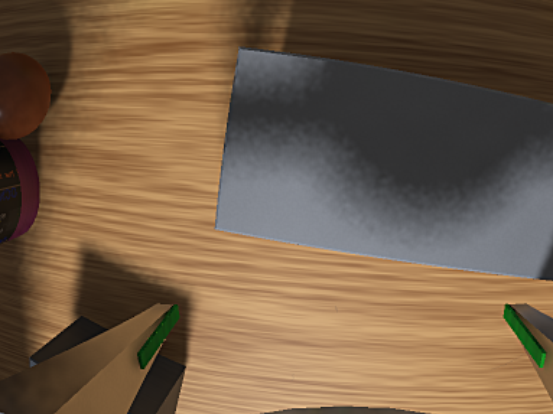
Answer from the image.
Q: Which has the larger depth value, the block seen at (417, 169) or the ball seen at (10, 95)?
A: The ball.
Q: How far is the point at (314, 38) from me, looking through this camera? [m]
A: Approximately 0.169 m.
Q: Give me the range from the camera to the point at (104, 168). [m]
A: Approximately 0.197 m.
